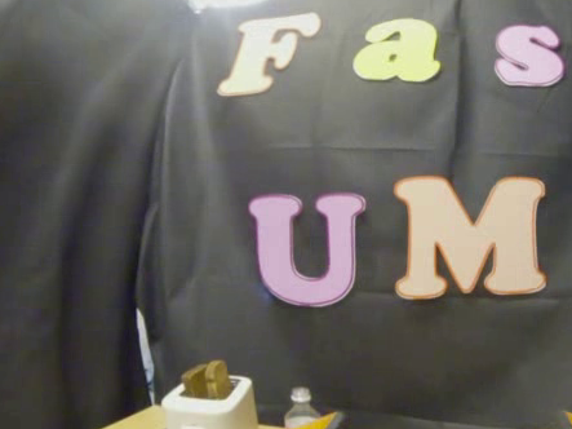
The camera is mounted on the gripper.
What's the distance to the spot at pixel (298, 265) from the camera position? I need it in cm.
103.6 cm
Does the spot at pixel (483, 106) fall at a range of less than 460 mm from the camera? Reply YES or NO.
NO
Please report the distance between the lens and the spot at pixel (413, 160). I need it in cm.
100.0 cm
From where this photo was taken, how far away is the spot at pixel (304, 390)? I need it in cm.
62.0 cm
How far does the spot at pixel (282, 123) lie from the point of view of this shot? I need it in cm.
114.1 cm
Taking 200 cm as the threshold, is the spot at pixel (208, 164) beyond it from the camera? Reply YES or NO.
NO
